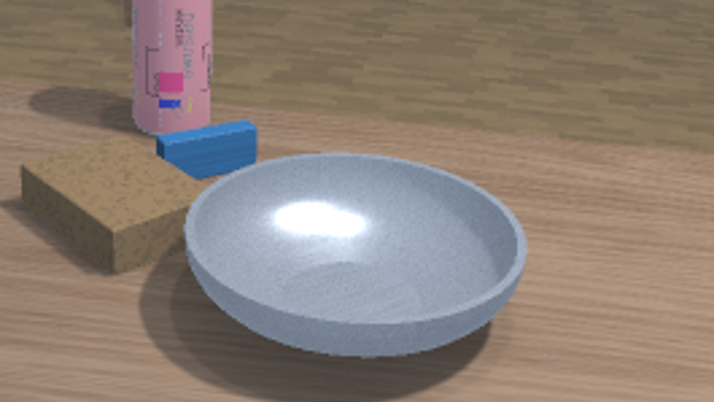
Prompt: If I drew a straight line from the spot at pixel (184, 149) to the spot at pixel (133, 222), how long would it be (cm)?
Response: ~10.8 centimeters

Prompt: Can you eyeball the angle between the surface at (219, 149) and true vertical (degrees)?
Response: ~1 deg

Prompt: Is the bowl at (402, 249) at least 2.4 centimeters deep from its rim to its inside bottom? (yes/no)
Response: yes

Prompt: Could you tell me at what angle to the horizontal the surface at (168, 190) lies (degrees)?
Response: ~0 deg

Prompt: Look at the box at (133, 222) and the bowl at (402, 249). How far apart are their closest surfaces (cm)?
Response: ~1.2 centimeters

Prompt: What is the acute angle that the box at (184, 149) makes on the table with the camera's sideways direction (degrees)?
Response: ~31 deg

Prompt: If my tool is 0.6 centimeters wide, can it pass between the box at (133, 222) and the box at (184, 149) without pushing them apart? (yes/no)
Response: yes

